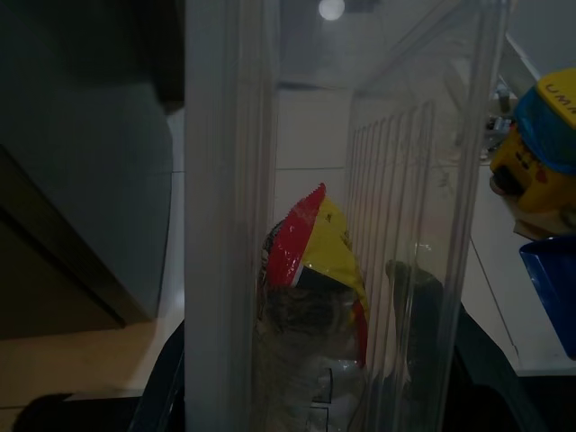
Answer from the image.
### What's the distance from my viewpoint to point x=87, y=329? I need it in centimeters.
86cm.

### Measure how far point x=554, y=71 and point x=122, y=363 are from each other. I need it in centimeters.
129cm.

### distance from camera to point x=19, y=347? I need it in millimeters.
869mm.

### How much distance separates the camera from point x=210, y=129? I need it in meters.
0.06m.

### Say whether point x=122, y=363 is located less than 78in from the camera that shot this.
Yep.

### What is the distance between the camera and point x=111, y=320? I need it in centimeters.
81cm.

